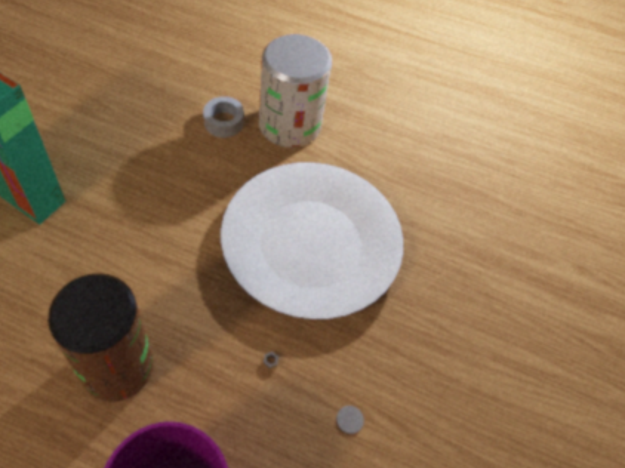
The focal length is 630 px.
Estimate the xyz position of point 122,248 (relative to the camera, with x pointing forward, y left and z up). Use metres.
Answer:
(0.630, 0.195, -0.014)

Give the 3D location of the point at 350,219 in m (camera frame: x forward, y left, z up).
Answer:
(0.672, -0.040, 0.016)

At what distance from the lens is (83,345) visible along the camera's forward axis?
1.470ft

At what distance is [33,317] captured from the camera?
1.908 feet

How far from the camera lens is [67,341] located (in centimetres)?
44.8

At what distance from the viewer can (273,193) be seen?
67.1 cm

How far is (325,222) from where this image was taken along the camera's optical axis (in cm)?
66.7

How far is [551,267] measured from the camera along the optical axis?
2.199 ft

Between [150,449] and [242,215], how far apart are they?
0.835ft

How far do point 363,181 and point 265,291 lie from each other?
0.168 m

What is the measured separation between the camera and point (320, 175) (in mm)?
684

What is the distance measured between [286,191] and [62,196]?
0.777 ft

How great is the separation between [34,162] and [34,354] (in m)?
0.179

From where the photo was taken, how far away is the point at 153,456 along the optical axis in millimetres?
499

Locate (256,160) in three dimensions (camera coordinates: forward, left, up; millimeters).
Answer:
(707, 63, 84)

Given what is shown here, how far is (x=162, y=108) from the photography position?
2.410 ft
